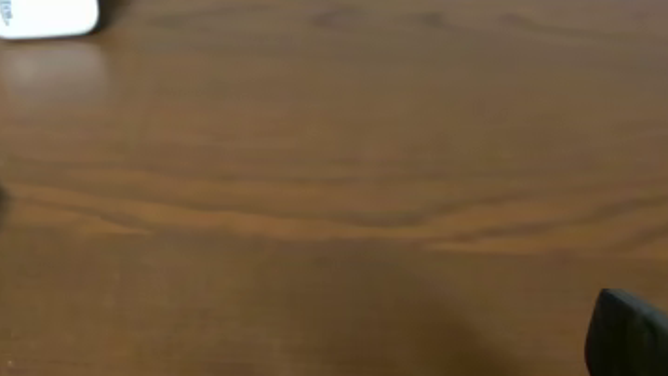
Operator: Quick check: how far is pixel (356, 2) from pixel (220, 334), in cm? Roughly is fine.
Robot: 35 cm
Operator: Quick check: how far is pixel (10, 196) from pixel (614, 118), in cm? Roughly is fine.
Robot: 38 cm
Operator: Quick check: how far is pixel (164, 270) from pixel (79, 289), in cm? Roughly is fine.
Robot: 4 cm
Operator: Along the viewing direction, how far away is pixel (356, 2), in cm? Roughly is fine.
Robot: 52 cm
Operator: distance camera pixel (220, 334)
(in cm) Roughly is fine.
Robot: 27 cm
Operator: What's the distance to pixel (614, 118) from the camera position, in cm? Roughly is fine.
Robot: 41 cm
